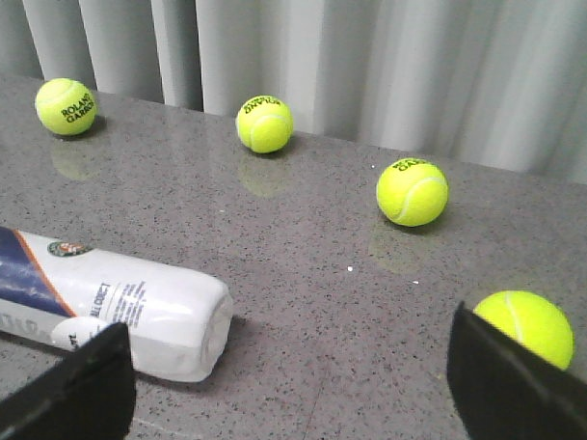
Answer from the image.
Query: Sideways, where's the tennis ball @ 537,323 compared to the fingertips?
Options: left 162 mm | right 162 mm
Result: right 162 mm
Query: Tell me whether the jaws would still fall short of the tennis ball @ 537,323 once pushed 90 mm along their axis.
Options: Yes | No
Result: Yes
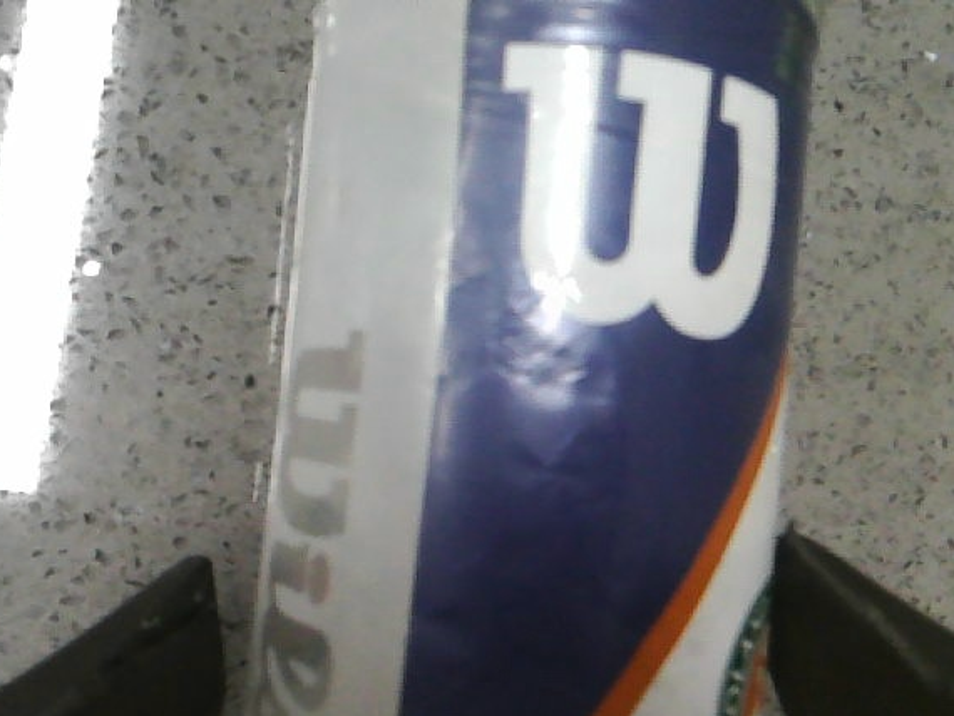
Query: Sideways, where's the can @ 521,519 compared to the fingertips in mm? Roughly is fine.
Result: right 1 mm
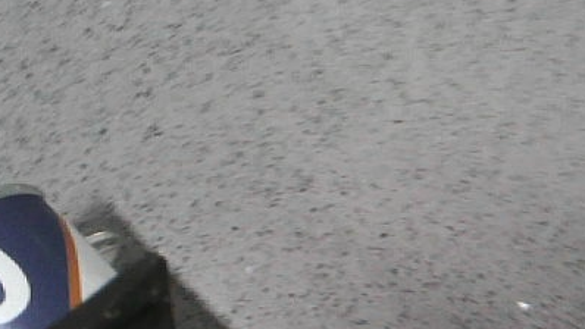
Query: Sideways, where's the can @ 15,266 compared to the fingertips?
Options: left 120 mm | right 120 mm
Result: left 120 mm
